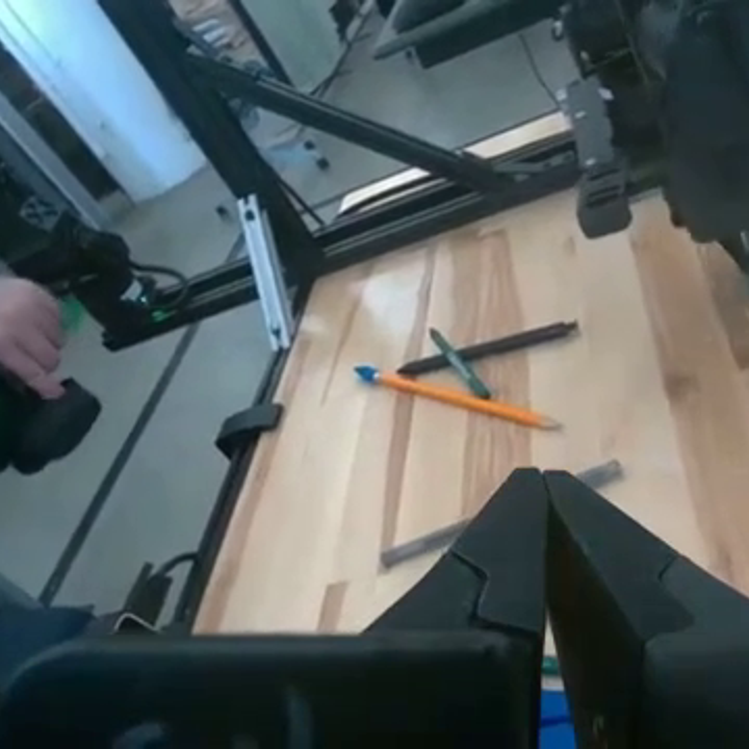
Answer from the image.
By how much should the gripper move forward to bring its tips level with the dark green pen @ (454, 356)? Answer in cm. 38.3 centimetres or so.
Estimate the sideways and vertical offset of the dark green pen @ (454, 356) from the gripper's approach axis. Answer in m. The gripper should go 0.027 metres left and 0.106 metres down.
